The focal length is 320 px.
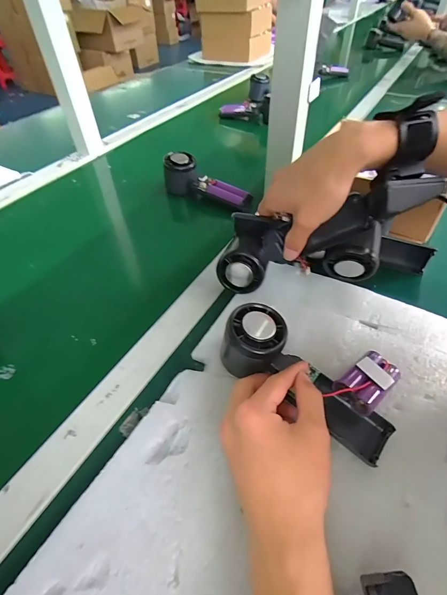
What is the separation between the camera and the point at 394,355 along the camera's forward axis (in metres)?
0.329

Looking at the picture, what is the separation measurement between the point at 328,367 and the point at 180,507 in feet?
0.600

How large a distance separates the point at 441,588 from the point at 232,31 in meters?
1.469

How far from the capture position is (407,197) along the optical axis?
29.0 centimetres

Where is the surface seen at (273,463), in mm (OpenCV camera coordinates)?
(32, 107, 209)

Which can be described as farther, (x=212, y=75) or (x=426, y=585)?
(x=212, y=75)

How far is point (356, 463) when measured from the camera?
0.264 m

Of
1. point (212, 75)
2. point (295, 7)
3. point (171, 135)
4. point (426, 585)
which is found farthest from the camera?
point (212, 75)

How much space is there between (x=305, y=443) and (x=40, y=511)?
206 mm

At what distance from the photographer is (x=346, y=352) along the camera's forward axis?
0.336 metres

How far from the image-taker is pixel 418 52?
4.096ft

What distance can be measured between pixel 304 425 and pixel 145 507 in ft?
0.445

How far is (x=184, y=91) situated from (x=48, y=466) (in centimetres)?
144.3

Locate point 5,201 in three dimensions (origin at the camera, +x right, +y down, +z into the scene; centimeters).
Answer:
(-37.6, -16.5, 55.9)

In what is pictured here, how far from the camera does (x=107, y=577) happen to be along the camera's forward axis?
0.215m

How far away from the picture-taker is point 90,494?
0.812ft

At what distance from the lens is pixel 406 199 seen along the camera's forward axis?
0.955 feet

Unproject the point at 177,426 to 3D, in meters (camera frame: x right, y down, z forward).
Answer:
(-0.041, 0.113, 0.284)

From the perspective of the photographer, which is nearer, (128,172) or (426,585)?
(426,585)

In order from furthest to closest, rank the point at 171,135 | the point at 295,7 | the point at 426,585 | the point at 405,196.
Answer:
the point at 171,135, the point at 295,7, the point at 405,196, the point at 426,585

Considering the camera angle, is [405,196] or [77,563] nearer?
[77,563]

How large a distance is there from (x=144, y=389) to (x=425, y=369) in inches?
10.92

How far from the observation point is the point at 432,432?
27.5 centimetres
